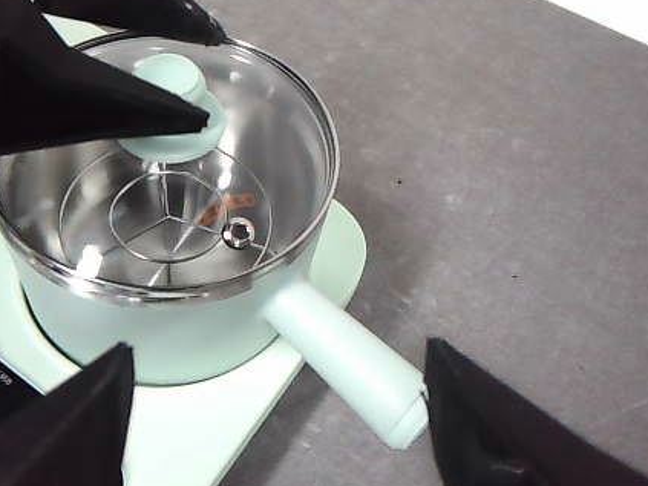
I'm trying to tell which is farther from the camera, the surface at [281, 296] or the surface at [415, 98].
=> surface at [415, 98]
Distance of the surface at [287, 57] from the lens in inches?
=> 22.5
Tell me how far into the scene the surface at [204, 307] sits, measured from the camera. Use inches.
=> 11.2
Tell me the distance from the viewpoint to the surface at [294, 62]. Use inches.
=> 22.4
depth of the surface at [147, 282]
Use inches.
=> 11.9
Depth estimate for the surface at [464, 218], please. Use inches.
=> 19.8
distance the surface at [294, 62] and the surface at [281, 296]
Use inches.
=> 12.5
